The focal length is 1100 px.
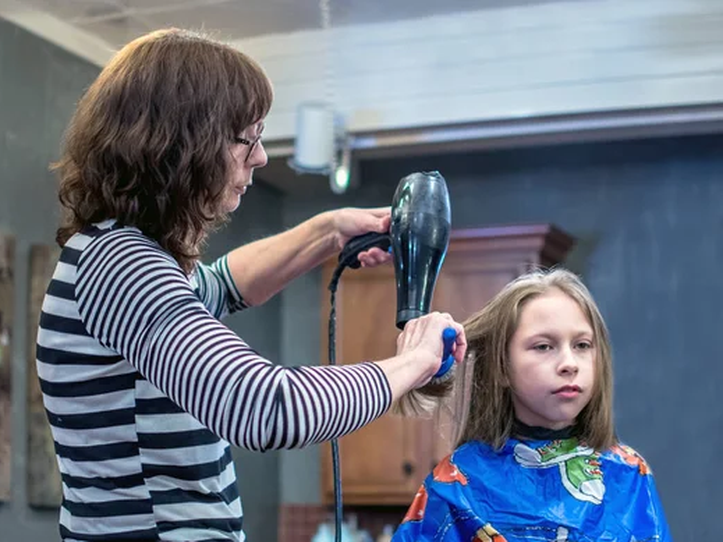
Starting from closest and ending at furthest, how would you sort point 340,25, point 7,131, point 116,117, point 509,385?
1. point 116,117
2. point 509,385
3. point 7,131
4. point 340,25

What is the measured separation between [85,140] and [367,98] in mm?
3407

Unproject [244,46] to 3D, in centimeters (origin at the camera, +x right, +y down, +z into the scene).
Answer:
(-50, -96, 471)

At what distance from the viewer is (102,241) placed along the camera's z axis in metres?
1.14

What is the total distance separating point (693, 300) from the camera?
502cm

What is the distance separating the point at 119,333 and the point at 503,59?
3503 millimetres

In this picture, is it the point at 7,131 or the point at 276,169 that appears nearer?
the point at 7,131

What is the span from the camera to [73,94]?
4.21 m

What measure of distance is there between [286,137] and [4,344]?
60.1 inches

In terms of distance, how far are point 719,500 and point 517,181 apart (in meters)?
1.73

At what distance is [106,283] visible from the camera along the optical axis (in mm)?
1106

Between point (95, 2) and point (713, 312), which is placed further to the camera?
point (713, 312)

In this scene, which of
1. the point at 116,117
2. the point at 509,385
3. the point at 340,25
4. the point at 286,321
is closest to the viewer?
the point at 116,117

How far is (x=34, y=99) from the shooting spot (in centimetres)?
397

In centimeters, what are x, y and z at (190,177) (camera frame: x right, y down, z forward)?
(-19, -10, 120)

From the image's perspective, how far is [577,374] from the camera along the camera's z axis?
5.85ft

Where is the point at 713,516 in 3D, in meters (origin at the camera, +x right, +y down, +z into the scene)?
(1.56, 1.08, 4.88)

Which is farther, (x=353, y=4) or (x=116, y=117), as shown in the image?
(x=353, y=4)

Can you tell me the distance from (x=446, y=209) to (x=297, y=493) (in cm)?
434

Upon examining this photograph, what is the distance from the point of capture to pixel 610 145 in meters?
5.12

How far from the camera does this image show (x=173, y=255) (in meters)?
1.23

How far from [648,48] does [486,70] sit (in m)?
0.63

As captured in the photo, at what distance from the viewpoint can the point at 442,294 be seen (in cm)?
477
